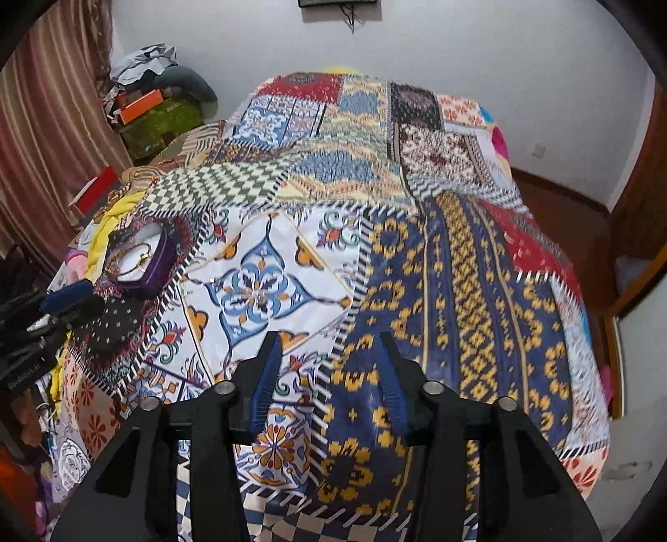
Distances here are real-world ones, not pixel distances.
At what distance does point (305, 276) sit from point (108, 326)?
0.245 metres

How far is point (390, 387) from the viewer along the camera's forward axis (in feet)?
0.286

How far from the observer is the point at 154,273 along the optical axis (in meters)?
0.244

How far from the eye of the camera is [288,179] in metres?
0.318

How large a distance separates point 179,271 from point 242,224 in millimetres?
93

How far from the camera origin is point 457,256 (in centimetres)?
19.7

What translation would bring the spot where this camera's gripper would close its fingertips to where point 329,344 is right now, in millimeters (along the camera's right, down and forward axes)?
(2, 15, 62)

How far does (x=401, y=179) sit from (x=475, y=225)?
21.4cm

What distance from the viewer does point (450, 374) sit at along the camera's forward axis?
5.05 inches

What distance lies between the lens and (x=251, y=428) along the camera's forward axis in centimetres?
6.3

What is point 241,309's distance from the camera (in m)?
0.235

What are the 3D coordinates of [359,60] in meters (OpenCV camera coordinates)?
(0.184, -1.153, 1.015)

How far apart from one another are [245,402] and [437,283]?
16.2 centimetres

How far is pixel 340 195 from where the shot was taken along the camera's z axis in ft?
0.941

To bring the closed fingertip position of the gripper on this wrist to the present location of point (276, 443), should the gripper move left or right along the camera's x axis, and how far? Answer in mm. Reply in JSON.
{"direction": "left", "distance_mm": 34}

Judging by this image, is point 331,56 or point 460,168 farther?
point 331,56

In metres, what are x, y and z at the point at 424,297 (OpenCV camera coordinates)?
(0.073, 0.016, 0.180)

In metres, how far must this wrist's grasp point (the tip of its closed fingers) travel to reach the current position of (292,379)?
0.063

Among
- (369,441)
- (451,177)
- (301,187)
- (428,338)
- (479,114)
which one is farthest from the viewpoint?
(479,114)

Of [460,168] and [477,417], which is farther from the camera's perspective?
[460,168]

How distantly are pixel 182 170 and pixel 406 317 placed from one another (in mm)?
445

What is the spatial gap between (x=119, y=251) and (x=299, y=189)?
255 millimetres

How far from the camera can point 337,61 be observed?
1042 millimetres

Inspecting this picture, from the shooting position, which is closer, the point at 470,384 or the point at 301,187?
the point at 470,384

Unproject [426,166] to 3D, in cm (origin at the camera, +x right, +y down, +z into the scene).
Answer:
(20.5, -22.3, 46.2)

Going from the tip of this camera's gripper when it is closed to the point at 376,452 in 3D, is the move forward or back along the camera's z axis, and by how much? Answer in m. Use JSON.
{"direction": "back", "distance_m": 0.020}

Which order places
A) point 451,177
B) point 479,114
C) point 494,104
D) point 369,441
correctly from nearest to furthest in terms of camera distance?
point 369,441 → point 451,177 → point 479,114 → point 494,104
